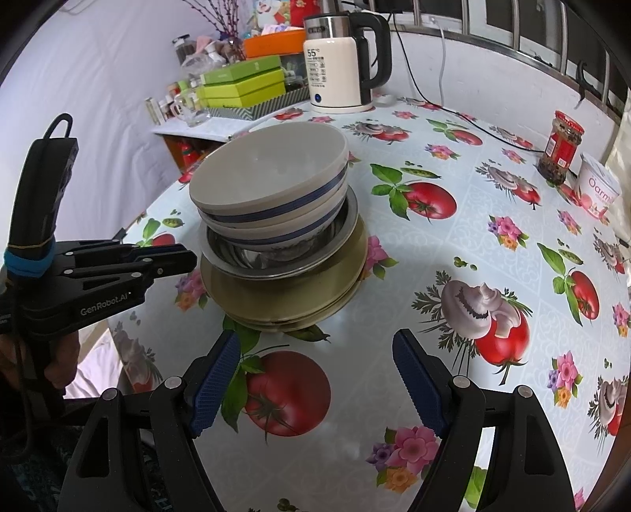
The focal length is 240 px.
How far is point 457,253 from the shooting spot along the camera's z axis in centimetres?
21.1

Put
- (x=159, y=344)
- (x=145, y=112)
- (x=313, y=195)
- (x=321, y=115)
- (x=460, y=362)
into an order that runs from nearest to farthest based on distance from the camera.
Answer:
(x=313, y=195)
(x=460, y=362)
(x=159, y=344)
(x=321, y=115)
(x=145, y=112)

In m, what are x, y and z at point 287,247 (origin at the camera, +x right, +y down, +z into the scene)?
(-0.017, -0.013, 0.149)

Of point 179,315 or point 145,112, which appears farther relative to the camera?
point 145,112

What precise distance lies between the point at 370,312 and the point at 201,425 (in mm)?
155

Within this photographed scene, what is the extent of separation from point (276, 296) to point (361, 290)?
7.4 cm

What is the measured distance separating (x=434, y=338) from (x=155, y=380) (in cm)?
25.2

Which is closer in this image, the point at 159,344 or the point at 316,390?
the point at 316,390

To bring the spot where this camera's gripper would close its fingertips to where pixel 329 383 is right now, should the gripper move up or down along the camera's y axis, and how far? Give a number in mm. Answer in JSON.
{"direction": "down", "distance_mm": 49}

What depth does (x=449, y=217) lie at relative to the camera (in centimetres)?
23.8

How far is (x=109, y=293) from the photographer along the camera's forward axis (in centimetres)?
9.4

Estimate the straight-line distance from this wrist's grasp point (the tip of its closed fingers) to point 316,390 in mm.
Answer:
63

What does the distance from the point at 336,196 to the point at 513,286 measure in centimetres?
19.5

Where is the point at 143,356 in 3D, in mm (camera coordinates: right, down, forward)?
(-176, 91, 192)

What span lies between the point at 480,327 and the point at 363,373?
10.8cm

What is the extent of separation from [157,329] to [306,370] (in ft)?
0.533

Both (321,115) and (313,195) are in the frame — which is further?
(321,115)

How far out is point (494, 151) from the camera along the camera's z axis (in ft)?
1.049

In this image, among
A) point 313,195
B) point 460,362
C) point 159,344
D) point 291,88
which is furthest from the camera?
point 291,88

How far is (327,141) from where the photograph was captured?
0.505ft

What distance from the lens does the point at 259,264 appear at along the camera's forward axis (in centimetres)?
16.8

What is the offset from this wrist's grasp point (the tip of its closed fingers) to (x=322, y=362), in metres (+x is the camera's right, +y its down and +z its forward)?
(0.004, 0.035, 0.045)

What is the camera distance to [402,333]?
100mm

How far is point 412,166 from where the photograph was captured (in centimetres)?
29.9

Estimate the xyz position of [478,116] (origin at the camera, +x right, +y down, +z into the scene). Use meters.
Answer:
(0.461, -0.427, 0.465)

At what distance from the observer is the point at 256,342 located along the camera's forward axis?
0.190 m

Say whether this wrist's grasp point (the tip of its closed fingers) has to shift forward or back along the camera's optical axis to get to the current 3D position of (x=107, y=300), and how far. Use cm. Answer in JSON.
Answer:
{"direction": "back", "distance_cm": 3.6}
